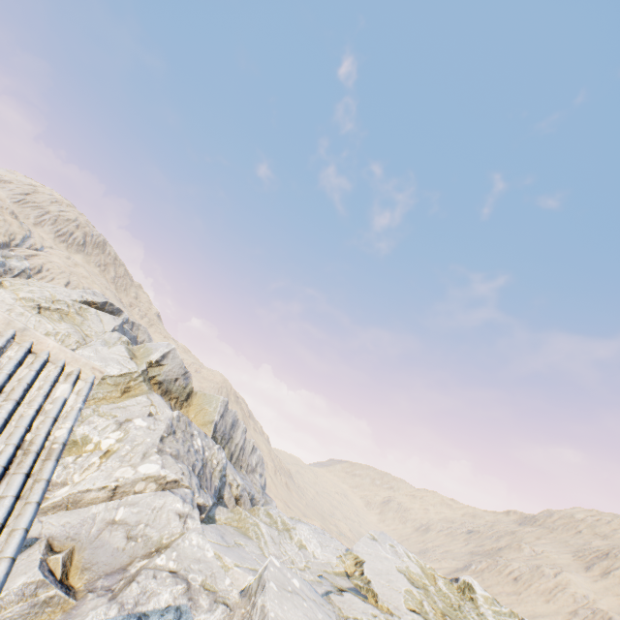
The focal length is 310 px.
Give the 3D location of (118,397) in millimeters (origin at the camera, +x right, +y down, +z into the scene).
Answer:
(-13163, 6032, 21328)

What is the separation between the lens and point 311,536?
657 inches

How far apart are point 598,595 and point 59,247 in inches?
5067

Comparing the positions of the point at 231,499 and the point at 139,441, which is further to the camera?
the point at 231,499

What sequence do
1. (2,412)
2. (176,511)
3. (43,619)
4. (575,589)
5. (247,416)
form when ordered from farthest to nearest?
1. (247,416)
2. (575,589)
3. (176,511)
4. (43,619)
5. (2,412)

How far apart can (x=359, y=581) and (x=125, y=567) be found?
993 centimetres

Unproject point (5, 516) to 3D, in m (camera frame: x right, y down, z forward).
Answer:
(-2.39, 1.62, 2.43)

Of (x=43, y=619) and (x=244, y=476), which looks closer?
(x=43, y=619)

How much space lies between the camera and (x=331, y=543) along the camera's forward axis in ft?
57.5

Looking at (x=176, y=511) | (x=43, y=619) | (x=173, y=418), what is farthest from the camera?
(x=173, y=418)

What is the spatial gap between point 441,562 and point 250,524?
82.7 meters

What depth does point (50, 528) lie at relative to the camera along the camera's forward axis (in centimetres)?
1015

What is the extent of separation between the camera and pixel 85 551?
9.67m

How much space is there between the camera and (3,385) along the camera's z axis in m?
2.93

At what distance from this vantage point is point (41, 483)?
2756 millimetres

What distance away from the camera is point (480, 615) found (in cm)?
1264

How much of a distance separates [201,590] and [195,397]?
768 inches

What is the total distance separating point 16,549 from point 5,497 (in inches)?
16.1

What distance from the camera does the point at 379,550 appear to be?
16.1 meters

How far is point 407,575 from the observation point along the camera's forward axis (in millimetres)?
14289

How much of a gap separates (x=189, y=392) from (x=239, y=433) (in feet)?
20.7

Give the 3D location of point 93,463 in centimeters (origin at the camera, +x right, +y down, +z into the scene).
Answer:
(-884, 627, 1266)

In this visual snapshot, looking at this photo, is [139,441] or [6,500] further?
[139,441]
